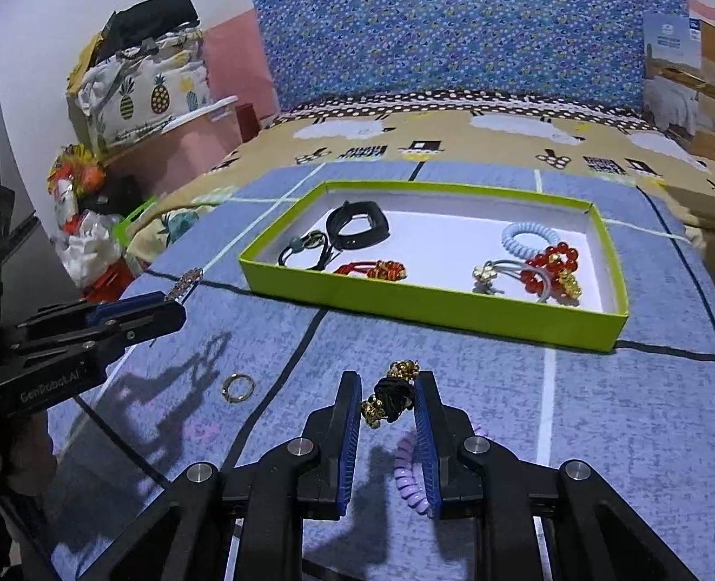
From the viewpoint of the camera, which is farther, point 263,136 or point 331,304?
point 263,136

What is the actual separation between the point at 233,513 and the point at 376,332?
158 mm

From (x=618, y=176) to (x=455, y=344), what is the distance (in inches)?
24.24

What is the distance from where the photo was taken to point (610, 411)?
135mm

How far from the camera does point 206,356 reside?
0.225m

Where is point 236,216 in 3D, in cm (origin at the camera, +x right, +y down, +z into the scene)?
(-15.7, -9.5, 40.3)

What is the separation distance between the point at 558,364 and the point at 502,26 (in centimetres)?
138.1

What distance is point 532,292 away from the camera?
0.212 m

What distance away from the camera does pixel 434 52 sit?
1.076 m

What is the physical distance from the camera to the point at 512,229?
0.869 feet

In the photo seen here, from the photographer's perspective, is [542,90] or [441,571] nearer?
[441,571]

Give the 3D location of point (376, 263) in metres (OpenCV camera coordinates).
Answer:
(0.014, -0.020, 0.255)

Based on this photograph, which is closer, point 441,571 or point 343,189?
point 441,571

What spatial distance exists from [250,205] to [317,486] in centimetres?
41.2

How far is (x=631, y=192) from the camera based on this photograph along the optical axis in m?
0.302

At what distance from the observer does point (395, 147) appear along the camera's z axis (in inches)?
28.34

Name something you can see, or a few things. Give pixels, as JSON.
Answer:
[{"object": "small metal ring", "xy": [237, 386]}, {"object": "lilac spiral hair tie", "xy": [411, 477]}]

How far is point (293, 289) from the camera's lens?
24.3 centimetres
